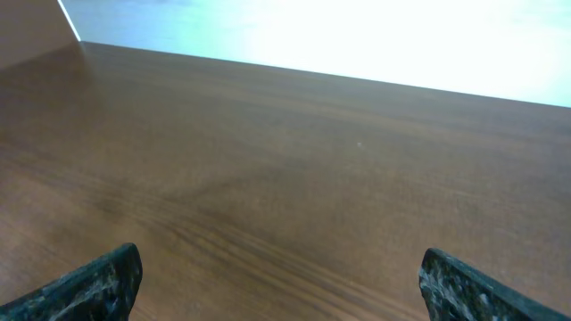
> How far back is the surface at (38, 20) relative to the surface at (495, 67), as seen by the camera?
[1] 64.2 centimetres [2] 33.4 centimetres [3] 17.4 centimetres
[2] 33.4 centimetres
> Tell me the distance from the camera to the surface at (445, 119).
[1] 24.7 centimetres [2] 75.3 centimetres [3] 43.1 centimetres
[3] 43.1 centimetres
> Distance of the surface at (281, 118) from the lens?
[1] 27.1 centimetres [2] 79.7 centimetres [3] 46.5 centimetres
[3] 46.5 centimetres
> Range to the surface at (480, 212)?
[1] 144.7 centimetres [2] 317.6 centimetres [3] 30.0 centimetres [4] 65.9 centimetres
[3] 30.0 centimetres
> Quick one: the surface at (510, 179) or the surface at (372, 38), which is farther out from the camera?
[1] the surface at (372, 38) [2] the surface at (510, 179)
[1] the surface at (372, 38)
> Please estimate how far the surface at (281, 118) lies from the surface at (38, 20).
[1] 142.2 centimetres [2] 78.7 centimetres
[2] 78.7 centimetres
